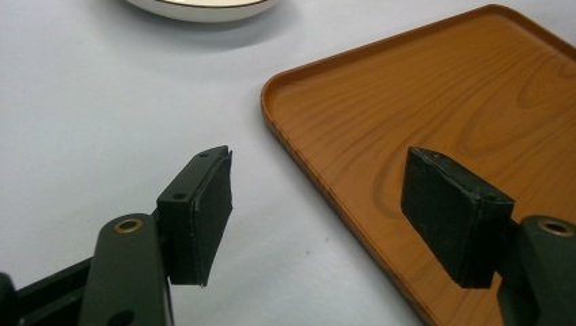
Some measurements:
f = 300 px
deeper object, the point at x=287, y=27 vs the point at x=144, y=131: The point at x=287, y=27
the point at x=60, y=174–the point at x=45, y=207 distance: 1.9 cm
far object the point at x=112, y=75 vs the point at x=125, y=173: The point at x=112, y=75
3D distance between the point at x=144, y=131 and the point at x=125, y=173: 3.1 cm
